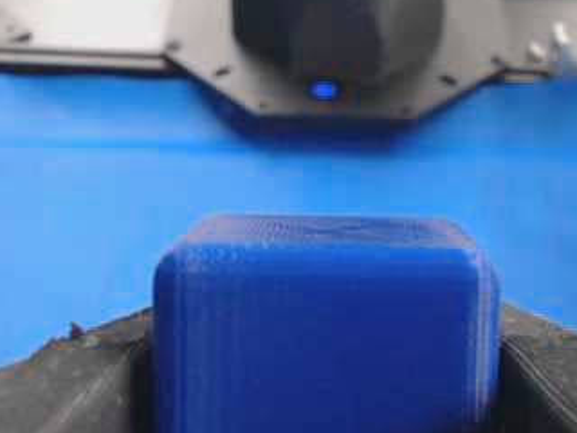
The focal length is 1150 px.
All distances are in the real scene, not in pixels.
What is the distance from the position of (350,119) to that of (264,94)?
0.049 m

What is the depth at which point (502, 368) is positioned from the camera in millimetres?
135

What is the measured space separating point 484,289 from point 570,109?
53.5cm

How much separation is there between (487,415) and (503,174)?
495 mm

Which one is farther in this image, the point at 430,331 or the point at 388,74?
the point at 388,74

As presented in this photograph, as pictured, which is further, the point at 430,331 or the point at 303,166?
the point at 303,166

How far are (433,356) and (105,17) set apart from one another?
626 mm

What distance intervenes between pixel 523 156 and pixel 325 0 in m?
0.136

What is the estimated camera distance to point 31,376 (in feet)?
0.405

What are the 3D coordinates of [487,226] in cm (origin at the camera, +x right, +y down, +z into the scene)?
(10.2, 0.5, 58.4)

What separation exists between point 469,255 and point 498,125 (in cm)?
52.1

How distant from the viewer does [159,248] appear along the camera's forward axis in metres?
0.567

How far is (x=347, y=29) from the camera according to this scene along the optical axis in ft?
2.025

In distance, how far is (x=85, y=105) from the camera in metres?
0.644

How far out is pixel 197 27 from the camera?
0.667 metres

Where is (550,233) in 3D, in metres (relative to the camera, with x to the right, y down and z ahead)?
(0.133, 0.009, 0.581)

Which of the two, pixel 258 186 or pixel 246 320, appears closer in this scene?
pixel 246 320

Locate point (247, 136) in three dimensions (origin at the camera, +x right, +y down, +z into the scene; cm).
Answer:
(-2.2, -4.4, 62.9)

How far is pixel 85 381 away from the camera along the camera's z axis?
4.74 inches

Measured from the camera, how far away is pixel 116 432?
0.405ft

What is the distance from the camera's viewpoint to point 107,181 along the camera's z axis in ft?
1.976
